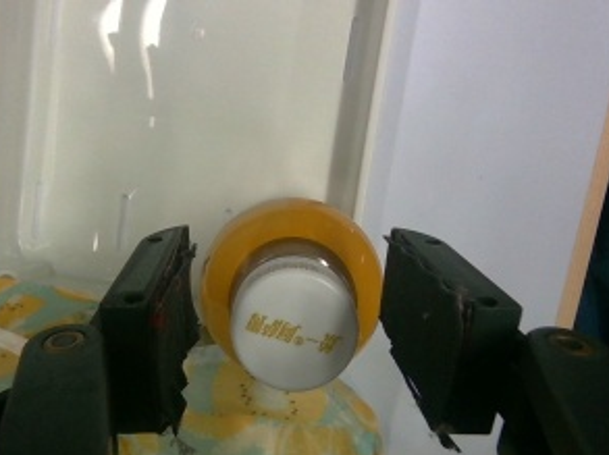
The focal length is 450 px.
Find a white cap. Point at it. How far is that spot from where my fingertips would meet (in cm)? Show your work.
Where the fingertips would meet: at (285, 279), depth ≈ 11.4 cm
White cap: at (294, 312), depth ≈ 10.0 cm
Forward = object depth − fingertip depth = 10.0 − 11.4 = -1.4 cm
Right of the fingertips ≈ 0.1 cm
Down from the fingertips ≈ 0.7 cm
Straight-line distance = √(forward² + right² + down²) = √((-1.4)² + 0.1² + 0.7²) = 1.6 cm
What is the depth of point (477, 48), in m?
0.246
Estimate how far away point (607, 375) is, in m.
0.062
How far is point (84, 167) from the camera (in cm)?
27.2
